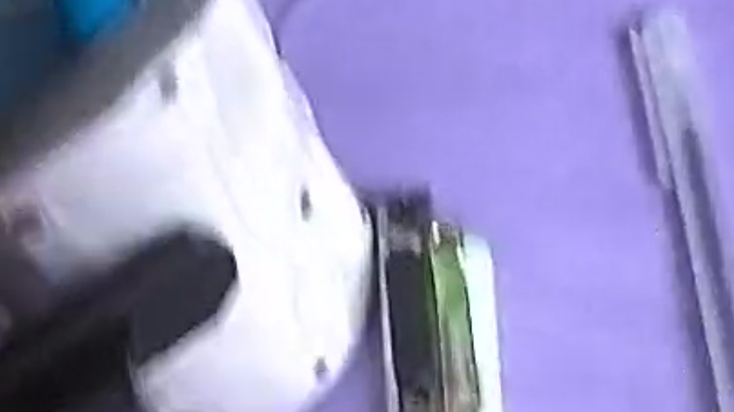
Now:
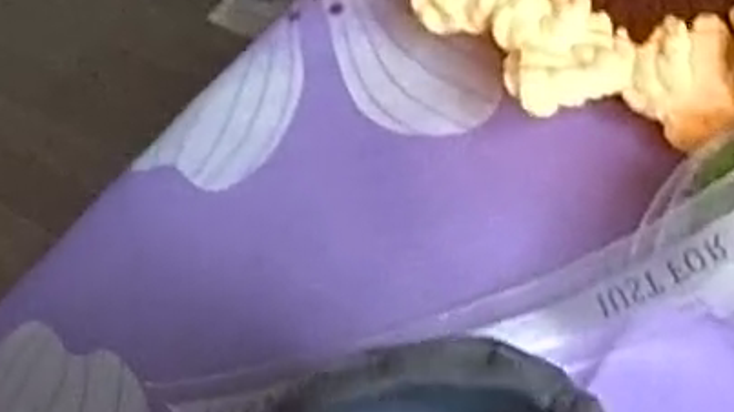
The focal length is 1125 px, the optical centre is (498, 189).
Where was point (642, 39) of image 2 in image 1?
out of view
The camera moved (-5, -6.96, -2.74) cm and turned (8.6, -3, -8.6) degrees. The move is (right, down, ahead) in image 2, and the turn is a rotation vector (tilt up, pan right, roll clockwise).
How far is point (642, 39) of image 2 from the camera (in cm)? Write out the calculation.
Match in image 1: out of view, so can't triangulate
Depth ≈ 34.8 cm
